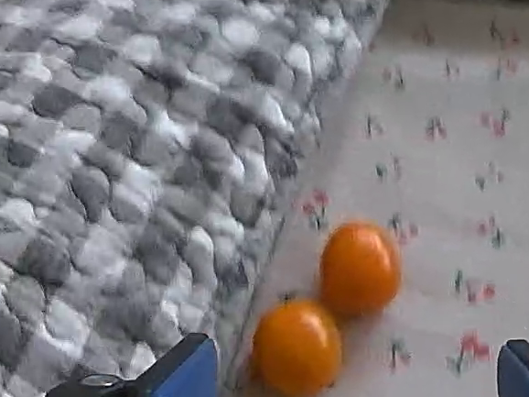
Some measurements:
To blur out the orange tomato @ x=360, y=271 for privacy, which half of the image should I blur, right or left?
right
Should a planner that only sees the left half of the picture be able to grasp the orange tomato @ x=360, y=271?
no
